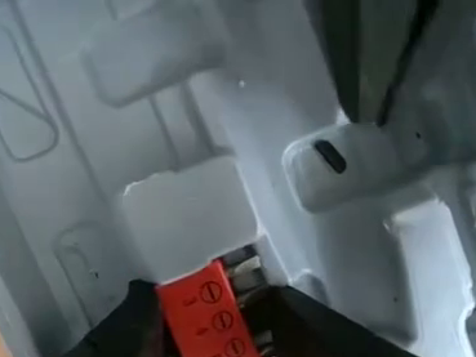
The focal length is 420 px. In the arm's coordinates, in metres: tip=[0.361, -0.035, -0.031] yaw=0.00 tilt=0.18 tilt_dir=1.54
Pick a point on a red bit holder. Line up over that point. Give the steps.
Red bit holder: at (221, 348)
Spot straight below the gripper: (222, 303)
Offset right in the picture ≈ -0.001 m
Offset up in the picture ≈ -0.007 m
Picture right, in the arm's axes = (cos(yaw), sin(yaw)) = (cos(0.00), sin(0.00)) = (1.000, 0.000)
Picture up, in the arm's axes = (-sin(yaw), cos(yaw)) = (0.000, 1.000)
Move = offset right * picture right + offset up * picture up = -0.001 * (1.000, 0.000) + (-0.007) * (0.000, 1.000) = (-0.001, -0.007) m
Target = tip + move = (0.361, -0.035) + (-0.001, -0.007) = (0.360, -0.042) m
Length of the move = sqrt((-0.001)^2 + (-0.007)^2) = 0.007 m
Lined up already (within 0.02 m)? 0.007 < 0.02, so yes
